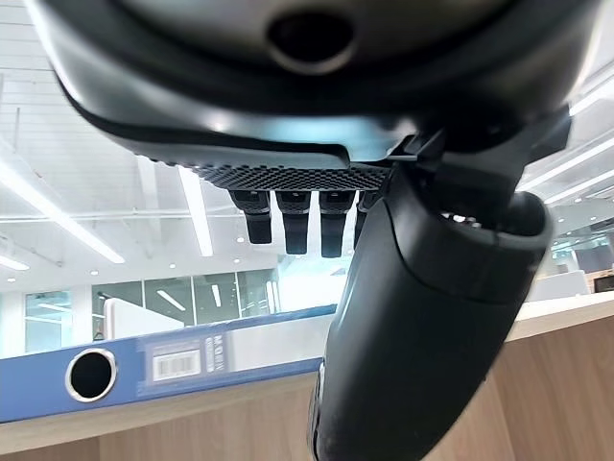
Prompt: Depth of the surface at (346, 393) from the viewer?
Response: 8.0 centimetres

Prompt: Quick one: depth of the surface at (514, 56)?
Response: 4.7 centimetres

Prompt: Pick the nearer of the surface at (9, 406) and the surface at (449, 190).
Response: the surface at (449, 190)

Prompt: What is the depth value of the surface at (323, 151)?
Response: 6.6 centimetres

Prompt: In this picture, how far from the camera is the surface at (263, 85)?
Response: 5.3 centimetres

